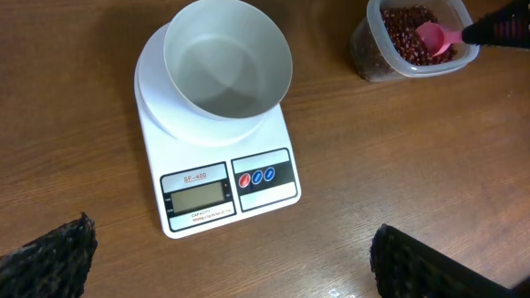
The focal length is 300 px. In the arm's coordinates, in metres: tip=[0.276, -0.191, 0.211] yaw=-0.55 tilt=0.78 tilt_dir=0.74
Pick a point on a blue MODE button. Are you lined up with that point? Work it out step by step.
Blue MODE button: pixel (269, 173)
Going straight down, the gripper lands at: (178, 226)
Error right in the image ≈ 0.093 m
Error up in the image ≈ 0.056 m
Image right, in the arm's axes = (cos(yaw), sin(yaw)) = (cos(-0.55), sin(-0.55)) = (0.853, -0.523)
Image up, in the arm's axes = (-sin(yaw), cos(yaw)) = (0.523, 0.853)
Move = error right × image right + error up × image up = 0.093 × (0.853, -0.523) + 0.056 × (0.523, 0.853) = (0.109, -0.001) m
New position = tip + move = (0.276, -0.191) + (0.109, -0.001) = (0.385, -0.192) m
Length of the move = √(0.109² + (-0.001)²) = 0.109 m
Lined up (within 0.02 m)? 0.109 ≥ 0.02, so no
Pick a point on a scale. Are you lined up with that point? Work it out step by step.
Scale: pixel (224, 175)
Going straight down, the gripper lands at: (178, 226)
Error right in the image ≈ 0.044 m
Error up in the image ≈ 0.051 m
Image right, in the arm's axes = (cos(yaw), sin(yaw)) = (cos(-0.55), sin(-0.55)) = (0.853, -0.523)
Image up, in the arm's axes = (-sin(yaw), cos(yaw)) = (0.523, 0.853)
Move = error right × image right + error up × image up = 0.044 × (0.853, -0.523) + 0.051 × (0.523, 0.853) = (0.064, 0.020) m
New position = tip + move = (0.276, -0.191) + (0.064, 0.020) = (0.340, -0.171) m
Length of the move = √(0.064² + 0.020²) = 0.067 m
Lined up (within 0.02 m)? 0.067 ≥ 0.02, so no
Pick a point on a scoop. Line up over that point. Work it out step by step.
Scoop: pixel (437, 37)
Going straight down, the gripper lands at: (178, 226)
Error right in the image ≈ 0.314 m
Error up in the image ≈ 0.240 m
Image right, in the arm's axes = (cos(yaw), sin(yaw)) = (cos(-0.55), sin(-0.55)) = (0.853, -0.523)
Image up, in the arm's axes = (-sin(yaw), cos(yaw)) = (0.523, 0.853)
Move = error right × image right + error up × image up = 0.314 × (0.853, -0.523) + 0.240 × (0.523, 0.853) = (0.393, 0.040) m
New position = tip + move = (0.276, -0.191) + (0.393, 0.040) = (0.669, -0.151) m
Length of the move = √(0.393² + 0.040²) = 0.395 m
Lined up before the move (within 0.02 m)? 0.395 ≥ 0.02, so no
